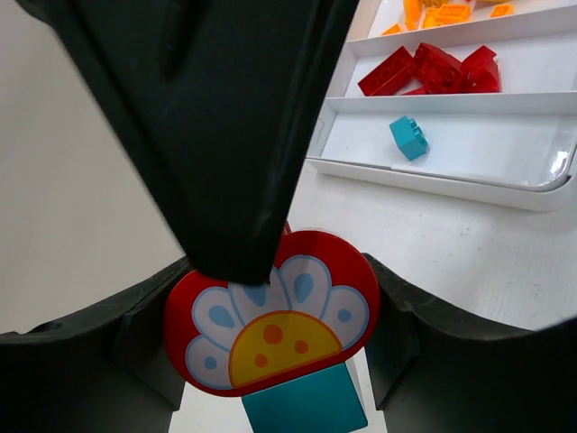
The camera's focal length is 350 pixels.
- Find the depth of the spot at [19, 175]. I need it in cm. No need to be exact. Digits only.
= 37
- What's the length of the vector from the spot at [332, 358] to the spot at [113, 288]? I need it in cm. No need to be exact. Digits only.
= 45
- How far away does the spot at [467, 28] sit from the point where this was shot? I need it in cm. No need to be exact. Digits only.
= 35
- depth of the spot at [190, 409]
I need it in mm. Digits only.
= 468
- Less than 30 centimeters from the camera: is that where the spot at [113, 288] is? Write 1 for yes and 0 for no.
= 0
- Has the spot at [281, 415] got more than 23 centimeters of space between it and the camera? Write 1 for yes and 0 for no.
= 0
